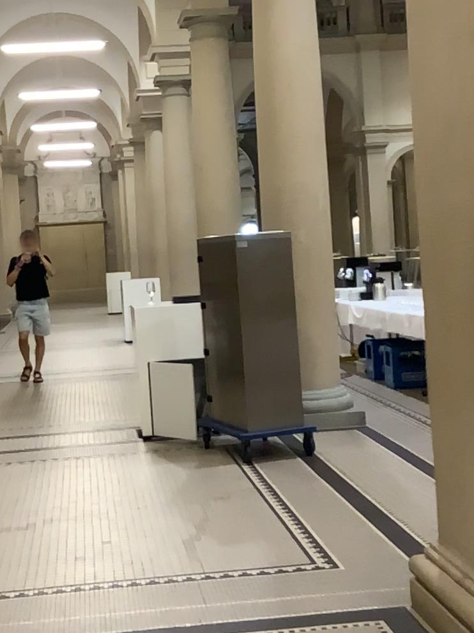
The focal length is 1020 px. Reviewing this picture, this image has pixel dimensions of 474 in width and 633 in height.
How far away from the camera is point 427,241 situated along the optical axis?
3.53 m

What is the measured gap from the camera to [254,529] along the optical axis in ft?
16.4

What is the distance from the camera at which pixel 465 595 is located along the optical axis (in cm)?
348

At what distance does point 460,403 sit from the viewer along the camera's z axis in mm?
3532

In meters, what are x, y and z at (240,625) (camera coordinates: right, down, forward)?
(0.01, 1.13, 3.85)

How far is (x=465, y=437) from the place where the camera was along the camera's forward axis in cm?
354

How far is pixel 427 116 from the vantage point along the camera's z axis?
134 inches

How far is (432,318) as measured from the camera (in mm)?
3590

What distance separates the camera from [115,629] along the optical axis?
12.6ft

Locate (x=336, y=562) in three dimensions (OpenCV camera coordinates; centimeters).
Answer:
(42, 105, 451)

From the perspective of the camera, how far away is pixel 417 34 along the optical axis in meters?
3.45

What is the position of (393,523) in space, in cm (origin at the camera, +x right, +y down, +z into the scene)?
(74, 99, 503)
